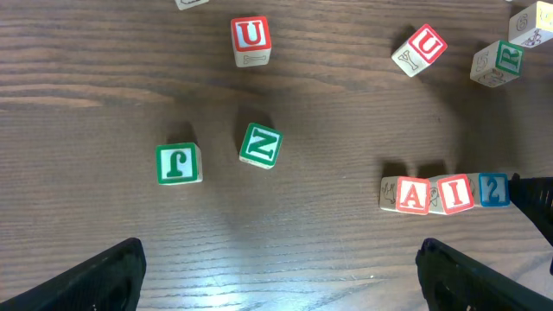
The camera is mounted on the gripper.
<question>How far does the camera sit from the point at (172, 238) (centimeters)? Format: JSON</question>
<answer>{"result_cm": 23.5}</answer>
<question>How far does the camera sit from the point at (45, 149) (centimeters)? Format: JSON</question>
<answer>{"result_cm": 23.0}</answer>
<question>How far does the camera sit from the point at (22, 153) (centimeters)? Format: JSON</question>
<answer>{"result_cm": 22.8}</answer>
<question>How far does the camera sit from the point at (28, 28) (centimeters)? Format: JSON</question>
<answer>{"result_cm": 24.0}</answer>
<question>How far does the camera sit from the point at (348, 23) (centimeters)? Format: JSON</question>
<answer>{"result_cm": 28.0}</answer>
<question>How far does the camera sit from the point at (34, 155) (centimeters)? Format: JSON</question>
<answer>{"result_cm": 22.9}</answer>
